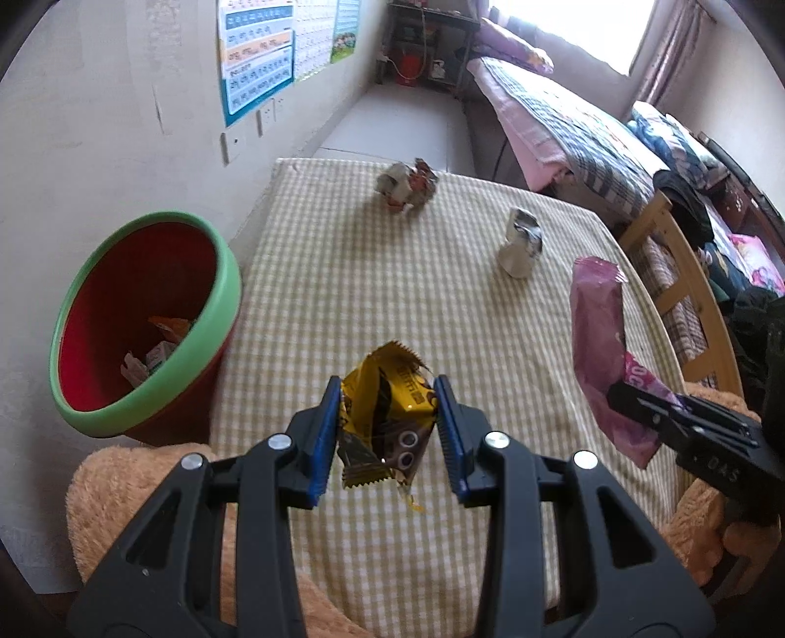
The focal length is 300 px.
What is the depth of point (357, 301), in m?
0.270
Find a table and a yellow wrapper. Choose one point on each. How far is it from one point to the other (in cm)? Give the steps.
Table: pixel (457, 314), depth ~ 28.2 cm
Yellow wrapper: pixel (385, 422), depth ~ 9.6 cm
Gap in the image plane ~ 7.2 cm
Depth gap = 28.2 - 9.6 = 18.6 cm
Total distance = sqrt(gap in the image plane**2 + depth gap**2) = sqrt(7.2**2 + 18.6**2) = 19.9 cm
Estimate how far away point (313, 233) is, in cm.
30.8
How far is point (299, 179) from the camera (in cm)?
35.4
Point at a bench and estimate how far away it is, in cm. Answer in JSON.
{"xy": [393, 295], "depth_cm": 28.1}
